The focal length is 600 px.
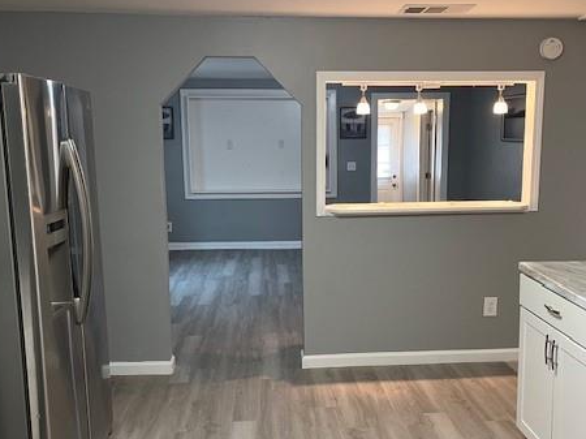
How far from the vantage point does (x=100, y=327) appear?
2.94 m

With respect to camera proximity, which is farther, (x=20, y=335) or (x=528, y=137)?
(x=528, y=137)

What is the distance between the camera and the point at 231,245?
8124 millimetres

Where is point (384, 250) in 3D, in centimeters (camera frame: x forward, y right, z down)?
(396, 61, 21)

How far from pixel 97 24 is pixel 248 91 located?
4.24 m

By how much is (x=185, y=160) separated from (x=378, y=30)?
4.62 metres

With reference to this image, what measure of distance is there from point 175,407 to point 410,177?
598 centimetres

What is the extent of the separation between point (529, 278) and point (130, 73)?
2.57 metres

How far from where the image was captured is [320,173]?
3.86 metres

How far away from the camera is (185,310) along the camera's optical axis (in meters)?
5.47

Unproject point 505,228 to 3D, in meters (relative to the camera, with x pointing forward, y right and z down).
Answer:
(3.98, 1.42, 0.06)

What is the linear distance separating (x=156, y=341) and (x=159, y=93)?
1.59 metres

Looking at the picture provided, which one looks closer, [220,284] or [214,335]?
[214,335]

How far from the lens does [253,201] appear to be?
8.06 meters

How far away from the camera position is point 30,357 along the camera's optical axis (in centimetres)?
226

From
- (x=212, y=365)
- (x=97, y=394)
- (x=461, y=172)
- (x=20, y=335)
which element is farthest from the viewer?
(x=461, y=172)

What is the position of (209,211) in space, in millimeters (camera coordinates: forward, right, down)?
(8059, -1109, -101)

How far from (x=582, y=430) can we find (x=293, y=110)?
6.19 meters

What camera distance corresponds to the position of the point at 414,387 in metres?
3.69

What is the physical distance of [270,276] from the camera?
665 centimetres

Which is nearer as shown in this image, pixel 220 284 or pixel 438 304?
pixel 438 304

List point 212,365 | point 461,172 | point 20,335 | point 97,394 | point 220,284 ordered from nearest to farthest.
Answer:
point 20,335
point 97,394
point 212,365
point 220,284
point 461,172

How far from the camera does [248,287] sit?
246 inches
